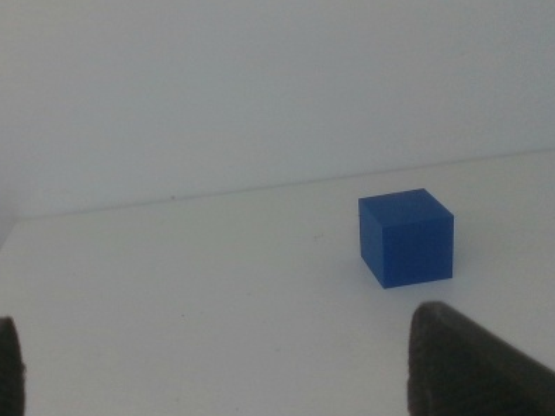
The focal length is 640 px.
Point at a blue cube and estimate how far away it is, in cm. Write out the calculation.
Location: (405, 219)
Opposite edges: (361, 245), (453, 230)
Span in pixels = √((453 − 361)² + (245 − 230)²) = 93 px
True span ≈ 6.3 cm
Distance = focal length × true span / span in pixels = 640 × 6.3 / 93 = 43.4 cm
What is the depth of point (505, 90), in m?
0.603
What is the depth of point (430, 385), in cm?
10.8
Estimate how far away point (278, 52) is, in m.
0.579
